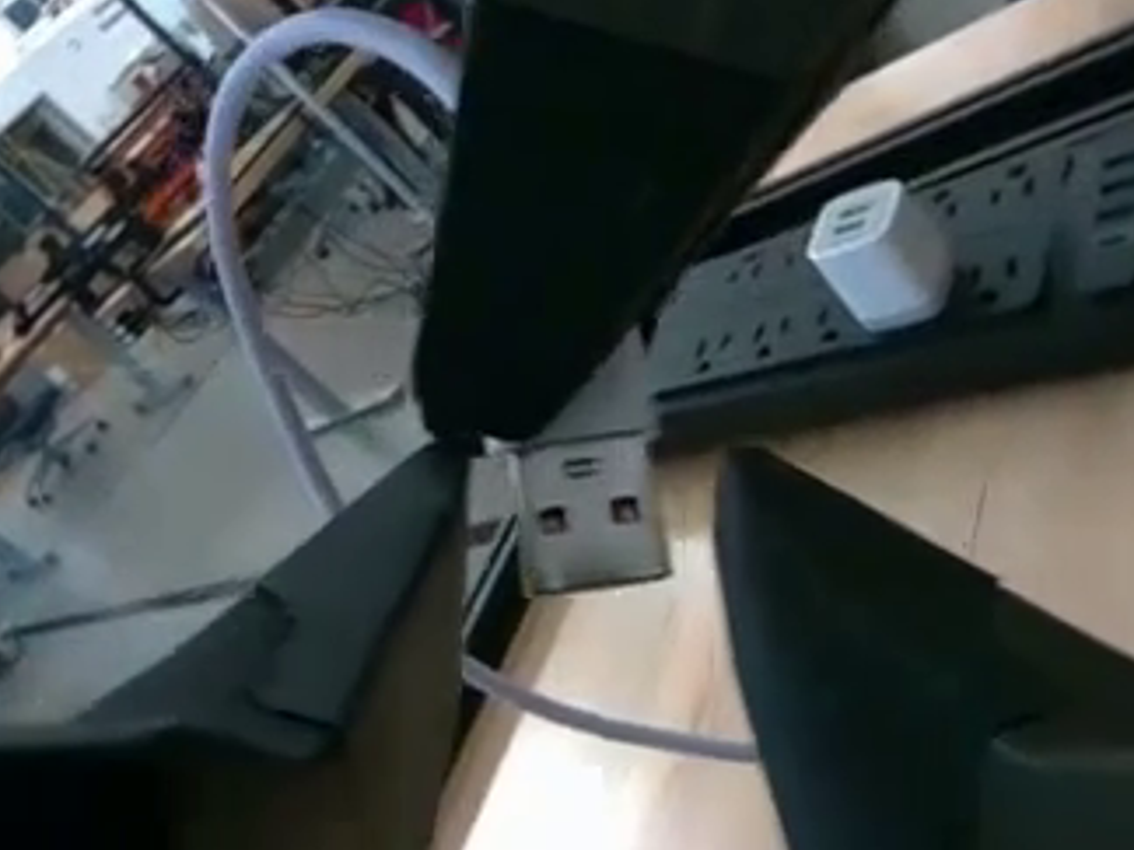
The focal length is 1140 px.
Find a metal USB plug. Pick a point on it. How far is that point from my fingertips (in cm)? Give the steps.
Where the fingertips would meet: pixel (602, 483), depth ≈ 11.0 cm
Metal USB plug: pixel (586, 508), depth ≈ 10.2 cm
Forward = object depth − fingertip depth = 10.2 − 11.0 = -0.8 cm
Right of the fingertips ≈ -0.2 cm
Down from the fingertips ≈ 0.1 cm
Total distance = √(forward² + right² + down²) = √((-0.8)² + (-0.2)² + 0.1²) = 0.8 cm
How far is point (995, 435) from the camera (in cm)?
37.0
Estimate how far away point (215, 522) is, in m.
3.659
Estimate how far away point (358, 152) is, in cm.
361.0
